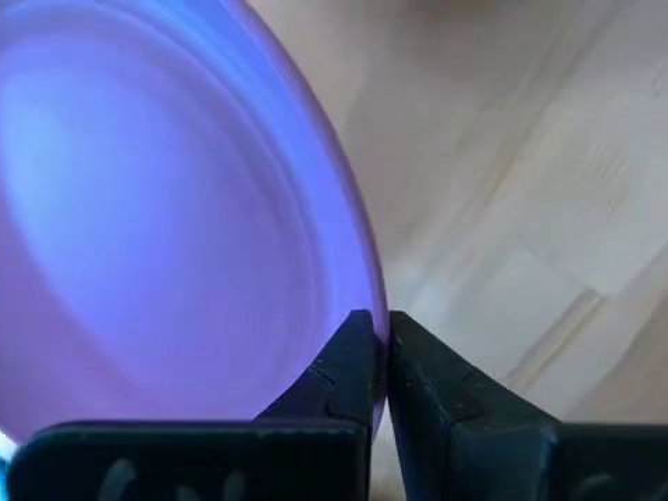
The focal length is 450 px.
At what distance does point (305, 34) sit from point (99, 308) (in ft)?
0.436

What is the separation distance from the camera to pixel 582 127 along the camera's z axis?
0.161 meters

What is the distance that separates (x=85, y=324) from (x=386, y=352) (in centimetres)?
13.4

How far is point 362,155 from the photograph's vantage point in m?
0.190

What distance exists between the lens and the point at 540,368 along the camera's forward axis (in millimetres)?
196

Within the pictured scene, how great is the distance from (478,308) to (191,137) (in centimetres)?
13.6

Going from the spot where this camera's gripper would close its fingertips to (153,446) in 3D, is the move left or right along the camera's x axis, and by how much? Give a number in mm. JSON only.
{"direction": "left", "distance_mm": 26}

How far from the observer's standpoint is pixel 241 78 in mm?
115

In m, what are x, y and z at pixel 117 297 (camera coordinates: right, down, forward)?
(-0.078, 0.017, 0.164)

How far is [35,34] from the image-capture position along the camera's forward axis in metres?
0.135

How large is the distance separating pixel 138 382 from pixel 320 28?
0.505 ft

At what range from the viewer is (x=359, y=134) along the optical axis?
7.37 inches

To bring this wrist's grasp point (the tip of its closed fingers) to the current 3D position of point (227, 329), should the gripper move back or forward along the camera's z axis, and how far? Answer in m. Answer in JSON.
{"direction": "forward", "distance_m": 0.042}

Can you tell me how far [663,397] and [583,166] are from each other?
0.105 m

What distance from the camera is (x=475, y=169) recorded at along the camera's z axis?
178mm

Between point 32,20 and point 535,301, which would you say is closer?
point 32,20

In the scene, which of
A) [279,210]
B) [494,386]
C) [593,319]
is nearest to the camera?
[494,386]

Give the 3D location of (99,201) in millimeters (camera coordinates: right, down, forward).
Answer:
(-79, -17, 153)

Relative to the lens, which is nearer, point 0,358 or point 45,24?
point 45,24

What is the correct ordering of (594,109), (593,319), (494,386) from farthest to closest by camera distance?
(593,319) > (594,109) > (494,386)

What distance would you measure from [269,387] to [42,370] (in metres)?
0.097

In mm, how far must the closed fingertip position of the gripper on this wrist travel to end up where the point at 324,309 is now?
26

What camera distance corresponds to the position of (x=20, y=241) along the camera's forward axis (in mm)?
169

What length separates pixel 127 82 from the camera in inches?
5.26

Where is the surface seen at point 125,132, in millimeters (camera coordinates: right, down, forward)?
(-65, -37, 141)

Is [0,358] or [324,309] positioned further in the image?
[0,358]

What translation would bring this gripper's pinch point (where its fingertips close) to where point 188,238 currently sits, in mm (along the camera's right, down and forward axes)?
(-59, -24, 37)
